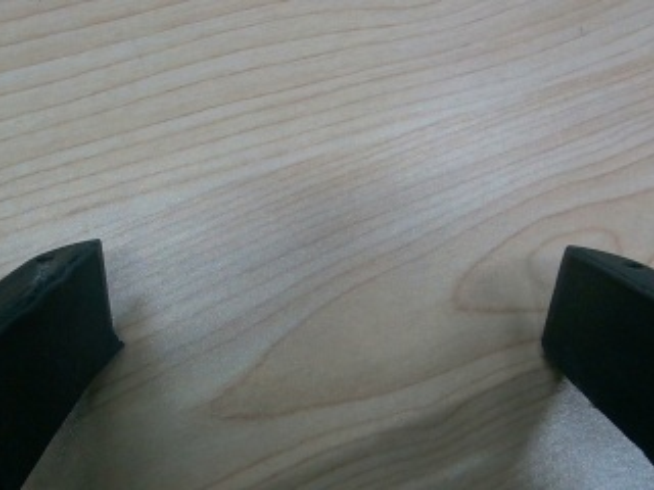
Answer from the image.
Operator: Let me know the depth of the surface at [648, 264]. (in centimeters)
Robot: 11.1 cm
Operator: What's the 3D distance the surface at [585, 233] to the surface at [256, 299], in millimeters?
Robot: 81 mm
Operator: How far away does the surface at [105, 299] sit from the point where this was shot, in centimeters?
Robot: 7.8 cm
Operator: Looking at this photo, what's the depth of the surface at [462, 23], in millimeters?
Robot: 142 mm
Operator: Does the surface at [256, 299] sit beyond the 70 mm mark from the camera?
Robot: yes
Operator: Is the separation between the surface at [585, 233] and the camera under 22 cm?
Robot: yes
